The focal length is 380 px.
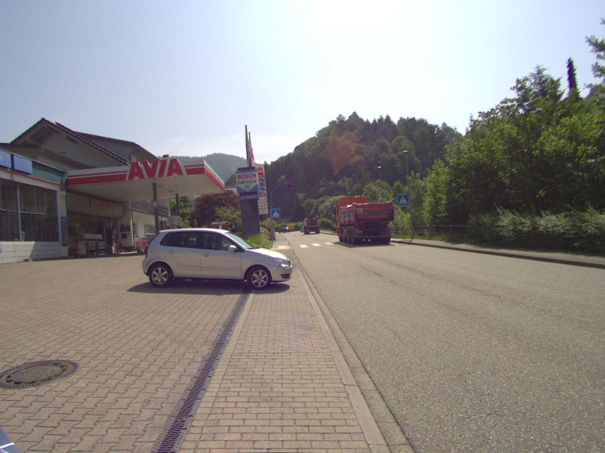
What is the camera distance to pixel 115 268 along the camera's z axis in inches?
506

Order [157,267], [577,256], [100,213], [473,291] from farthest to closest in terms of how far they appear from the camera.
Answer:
[100,213] > [577,256] > [157,267] > [473,291]

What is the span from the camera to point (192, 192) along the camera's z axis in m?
26.3

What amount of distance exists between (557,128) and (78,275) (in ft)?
67.9

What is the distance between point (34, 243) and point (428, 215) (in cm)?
2396

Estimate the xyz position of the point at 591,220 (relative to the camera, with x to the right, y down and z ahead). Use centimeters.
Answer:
(865, -18, 1204)

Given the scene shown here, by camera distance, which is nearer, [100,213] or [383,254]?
[383,254]

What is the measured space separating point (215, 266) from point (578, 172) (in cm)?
1278

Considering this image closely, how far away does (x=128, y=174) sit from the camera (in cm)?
2050

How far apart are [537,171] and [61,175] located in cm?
2331

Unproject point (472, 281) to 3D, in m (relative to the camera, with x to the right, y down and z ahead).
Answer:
(3.65, 1.16, 8.44)

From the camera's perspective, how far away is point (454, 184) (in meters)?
21.7

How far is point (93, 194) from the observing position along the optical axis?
2299cm

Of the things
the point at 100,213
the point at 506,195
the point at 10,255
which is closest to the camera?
the point at 10,255

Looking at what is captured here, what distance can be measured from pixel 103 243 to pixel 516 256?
76.4ft

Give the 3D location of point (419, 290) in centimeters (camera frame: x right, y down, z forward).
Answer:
(242, 131, 810)

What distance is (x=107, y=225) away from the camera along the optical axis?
2816 cm

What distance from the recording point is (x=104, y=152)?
26575mm

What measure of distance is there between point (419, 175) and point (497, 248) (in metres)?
16.1

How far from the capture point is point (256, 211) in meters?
20.1

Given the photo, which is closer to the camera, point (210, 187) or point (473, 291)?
point (473, 291)

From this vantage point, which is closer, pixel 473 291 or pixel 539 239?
pixel 473 291

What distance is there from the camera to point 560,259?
11.2 metres
